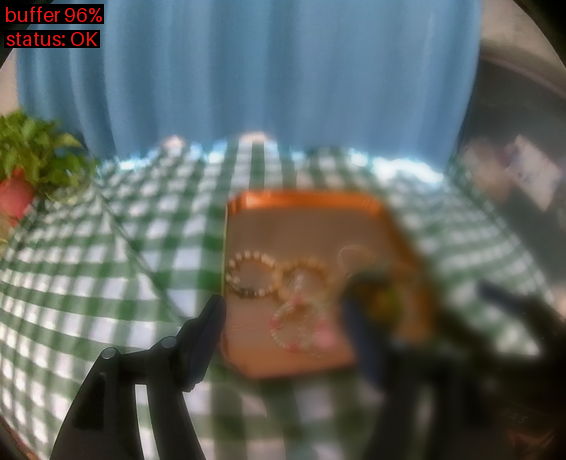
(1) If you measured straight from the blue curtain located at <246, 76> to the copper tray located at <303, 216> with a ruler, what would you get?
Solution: around 13.0 inches
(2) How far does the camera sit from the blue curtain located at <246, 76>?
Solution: around 15.0 inches
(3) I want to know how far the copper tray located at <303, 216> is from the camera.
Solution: around 13.0 inches
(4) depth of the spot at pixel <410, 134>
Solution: around 16.8 inches
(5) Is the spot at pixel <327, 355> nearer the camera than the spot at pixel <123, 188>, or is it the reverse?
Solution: the spot at pixel <327, 355>
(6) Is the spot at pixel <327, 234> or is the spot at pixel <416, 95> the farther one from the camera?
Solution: the spot at pixel <416, 95>
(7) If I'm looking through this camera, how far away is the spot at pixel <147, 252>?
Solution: around 9.8 inches
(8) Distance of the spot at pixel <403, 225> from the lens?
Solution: around 13.2 inches
